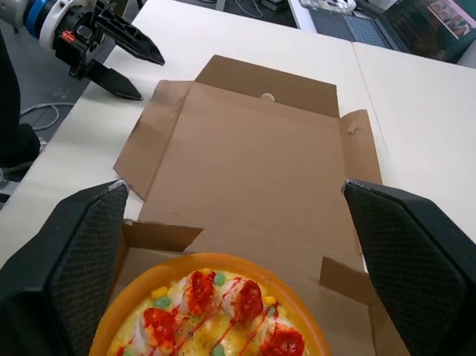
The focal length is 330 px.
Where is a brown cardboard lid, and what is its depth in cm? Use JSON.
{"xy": [225, 73], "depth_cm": 42.6}
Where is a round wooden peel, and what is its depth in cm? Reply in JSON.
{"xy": [163, 274], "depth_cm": 23.1}
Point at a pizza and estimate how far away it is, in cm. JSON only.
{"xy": [214, 312], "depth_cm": 21.5}
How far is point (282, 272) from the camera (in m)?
0.275
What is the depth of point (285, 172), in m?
0.354
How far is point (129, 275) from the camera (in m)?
0.255
